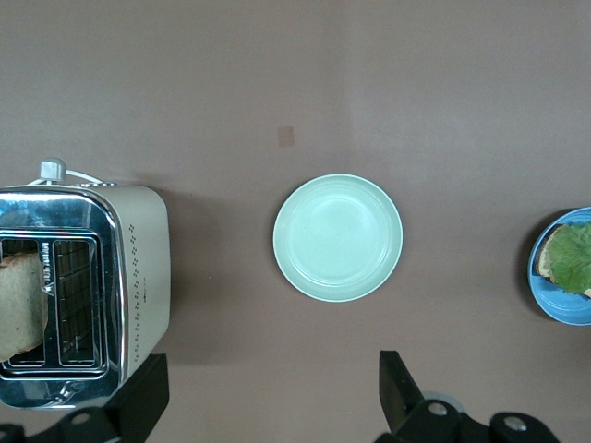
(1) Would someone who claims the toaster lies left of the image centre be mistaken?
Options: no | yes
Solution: no
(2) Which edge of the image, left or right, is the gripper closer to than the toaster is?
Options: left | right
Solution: right
